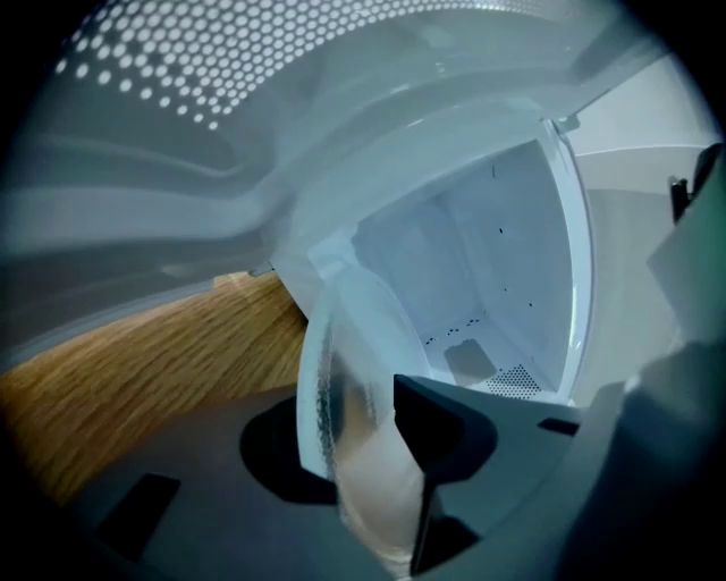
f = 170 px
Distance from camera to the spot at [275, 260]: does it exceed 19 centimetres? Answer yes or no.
no

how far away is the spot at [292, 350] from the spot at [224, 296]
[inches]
2.3 inches

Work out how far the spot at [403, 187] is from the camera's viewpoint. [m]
0.085 metres

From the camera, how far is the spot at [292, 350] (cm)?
11.7 centimetres

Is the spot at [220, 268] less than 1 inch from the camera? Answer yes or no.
no

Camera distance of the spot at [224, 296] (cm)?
8.6 centimetres

